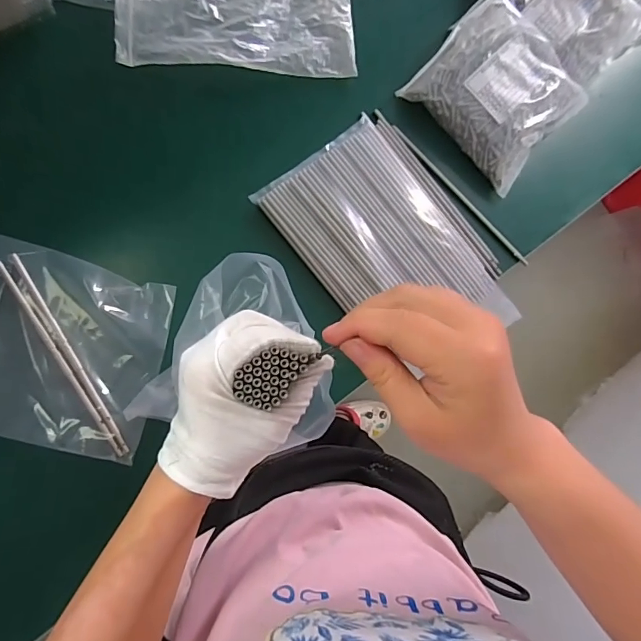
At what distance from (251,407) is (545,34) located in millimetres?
624

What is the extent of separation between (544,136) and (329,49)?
11.91 inches

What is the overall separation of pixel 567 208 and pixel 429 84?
0.255 metres

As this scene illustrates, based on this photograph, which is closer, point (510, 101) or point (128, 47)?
point (128, 47)

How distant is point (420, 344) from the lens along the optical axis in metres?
0.213

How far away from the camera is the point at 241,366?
258 millimetres

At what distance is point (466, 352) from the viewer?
206mm

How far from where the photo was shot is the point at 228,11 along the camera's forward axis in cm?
53.5

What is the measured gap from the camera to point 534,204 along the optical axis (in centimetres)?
63.2

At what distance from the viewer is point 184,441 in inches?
10.60

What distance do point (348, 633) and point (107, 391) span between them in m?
0.343

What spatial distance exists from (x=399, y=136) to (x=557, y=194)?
23.3 cm

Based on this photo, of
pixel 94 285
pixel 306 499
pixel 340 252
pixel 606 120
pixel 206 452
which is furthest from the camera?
pixel 606 120

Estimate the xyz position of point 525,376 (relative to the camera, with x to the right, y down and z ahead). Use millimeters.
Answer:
(798, 225, 1889)

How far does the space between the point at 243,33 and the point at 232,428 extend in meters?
0.495

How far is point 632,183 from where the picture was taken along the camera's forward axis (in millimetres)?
1501

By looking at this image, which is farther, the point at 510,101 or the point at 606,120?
the point at 606,120

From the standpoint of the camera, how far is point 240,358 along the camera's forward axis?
255 millimetres

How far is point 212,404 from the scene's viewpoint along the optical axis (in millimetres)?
254

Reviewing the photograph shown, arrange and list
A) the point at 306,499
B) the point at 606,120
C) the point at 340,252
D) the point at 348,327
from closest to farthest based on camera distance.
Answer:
the point at 348,327 < the point at 306,499 < the point at 340,252 < the point at 606,120

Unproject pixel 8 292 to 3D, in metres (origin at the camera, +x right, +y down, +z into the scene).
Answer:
(-0.336, -0.029, 0.446)

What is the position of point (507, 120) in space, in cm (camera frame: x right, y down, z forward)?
(22.7, -24.6, 58.5)

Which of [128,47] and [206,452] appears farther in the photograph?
[128,47]
